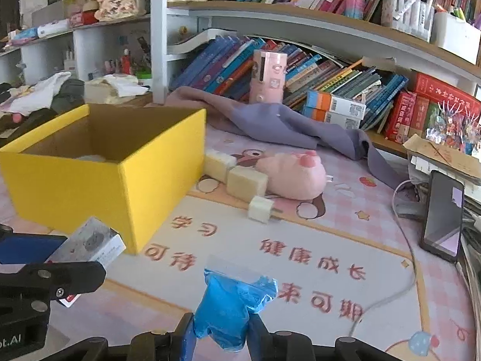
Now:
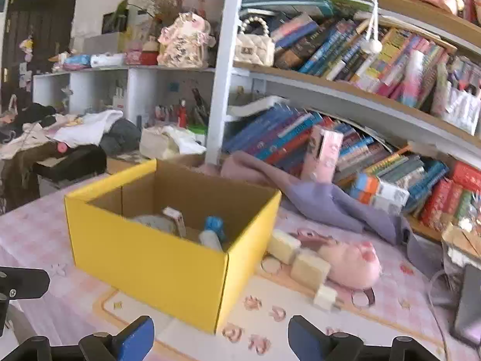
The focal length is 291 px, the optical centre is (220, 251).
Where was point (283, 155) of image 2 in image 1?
[230, 84]
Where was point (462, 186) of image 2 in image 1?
[428, 99]
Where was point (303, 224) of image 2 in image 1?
[249, 146]
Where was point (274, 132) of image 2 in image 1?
[219, 63]
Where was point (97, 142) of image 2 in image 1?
[49, 105]
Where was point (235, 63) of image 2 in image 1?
[169, 4]
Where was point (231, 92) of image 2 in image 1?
[171, 32]
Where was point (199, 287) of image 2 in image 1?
[108, 205]
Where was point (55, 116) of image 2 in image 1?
[10, 91]
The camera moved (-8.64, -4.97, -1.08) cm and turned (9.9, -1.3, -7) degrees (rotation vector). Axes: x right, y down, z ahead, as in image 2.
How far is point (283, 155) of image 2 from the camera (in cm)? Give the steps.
In image 1: (230, 84)
Lens distortion: too large to triangulate
Depth by eye: about 78.6 cm
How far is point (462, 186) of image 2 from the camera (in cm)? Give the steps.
In image 1: (428, 99)
Lens distortion: too large to triangulate
Depth by eye: about 58.8 cm
